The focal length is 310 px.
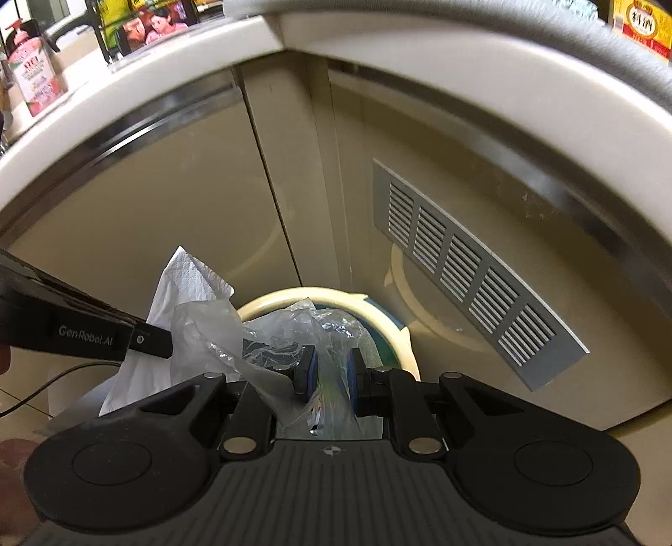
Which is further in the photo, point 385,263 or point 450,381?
point 385,263

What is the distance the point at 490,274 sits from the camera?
20.4cm

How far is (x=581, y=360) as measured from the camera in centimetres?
15.2

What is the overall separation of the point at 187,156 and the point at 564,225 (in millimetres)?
314

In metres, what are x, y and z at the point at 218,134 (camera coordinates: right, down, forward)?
(-0.117, -0.143, 0.273)

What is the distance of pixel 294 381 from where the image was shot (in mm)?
107

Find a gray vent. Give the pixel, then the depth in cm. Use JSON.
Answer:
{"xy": [462, 269], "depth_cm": 23.3}

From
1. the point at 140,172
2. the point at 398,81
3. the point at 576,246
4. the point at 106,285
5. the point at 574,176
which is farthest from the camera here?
the point at 106,285

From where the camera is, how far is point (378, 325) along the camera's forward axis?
38.9cm

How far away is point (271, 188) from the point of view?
36.2cm

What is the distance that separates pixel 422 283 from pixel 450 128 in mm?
168

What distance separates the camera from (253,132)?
11.68 inches

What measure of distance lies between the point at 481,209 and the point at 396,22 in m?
0.125

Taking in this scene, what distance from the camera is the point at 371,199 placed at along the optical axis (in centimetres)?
30.7

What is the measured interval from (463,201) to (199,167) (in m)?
0.250

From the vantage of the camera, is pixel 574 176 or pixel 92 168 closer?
pixel 574 176

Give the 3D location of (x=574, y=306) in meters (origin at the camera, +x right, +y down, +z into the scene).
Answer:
(0.139, 0.016, 0.145)

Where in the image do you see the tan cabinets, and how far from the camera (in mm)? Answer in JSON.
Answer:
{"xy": [168, 202], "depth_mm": 290}

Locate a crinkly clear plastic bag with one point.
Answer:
[235,336]

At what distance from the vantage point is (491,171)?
15.9 centimetres
